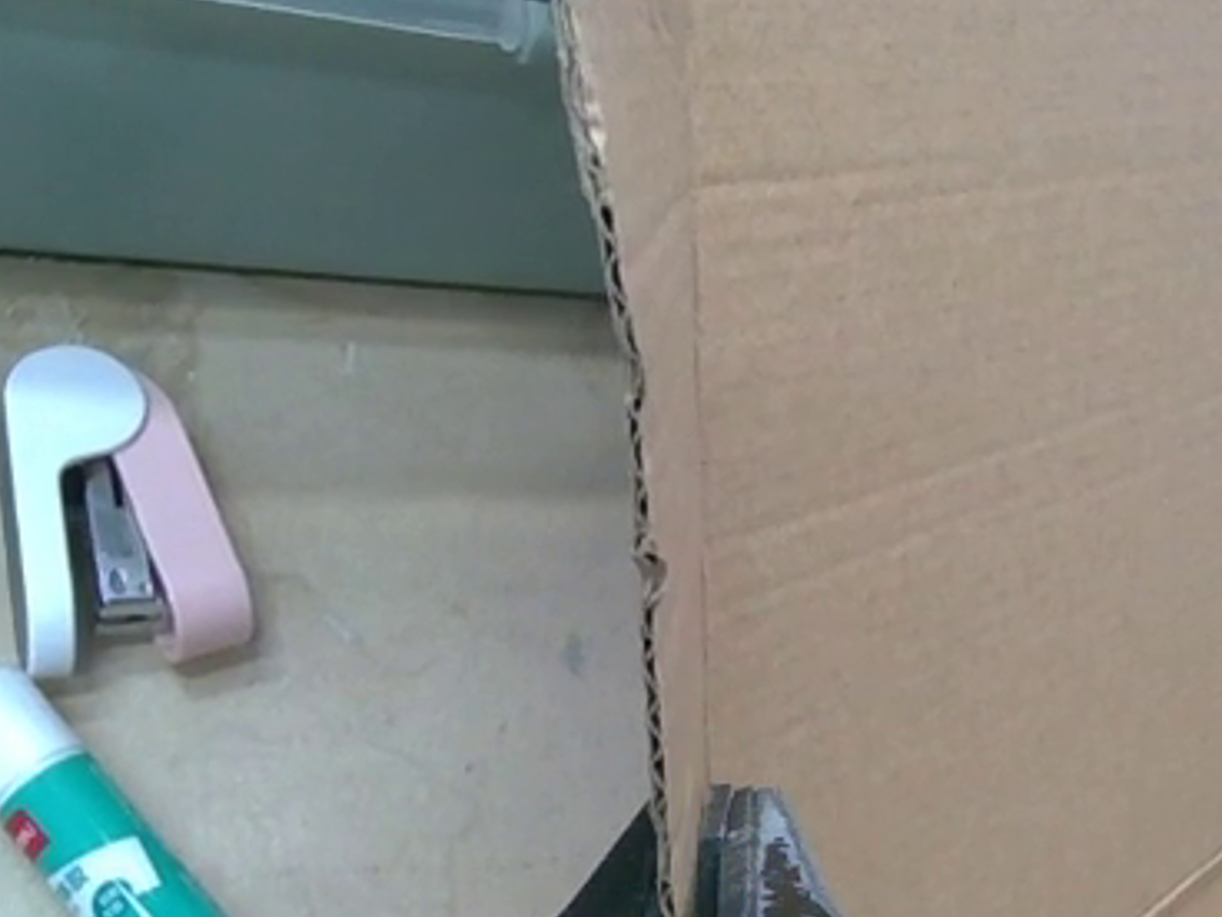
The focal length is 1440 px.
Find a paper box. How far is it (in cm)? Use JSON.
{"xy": [1170, 174], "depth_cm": 20.9}
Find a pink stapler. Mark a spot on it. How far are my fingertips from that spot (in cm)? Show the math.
Where the fingertips would meet: at (720, 809), depth ≈ 14.8 cm
Pink stapler: at (124, 549), depth ≈ 28.3 cm
Forward = object depth − fingertip depth = 28.3 − 14.8 = 13.5 cm
Right of the fingertips ≈ -12.5 cm
Down from the fingertips ≈ -2.9 cm
Total distance = √(forward² + right² + down²) = √(13.5² + (-12.5)² + (-2.9)²) = 18.6 cm
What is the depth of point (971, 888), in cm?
21.6
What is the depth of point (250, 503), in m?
0.322
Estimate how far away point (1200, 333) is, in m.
0.227
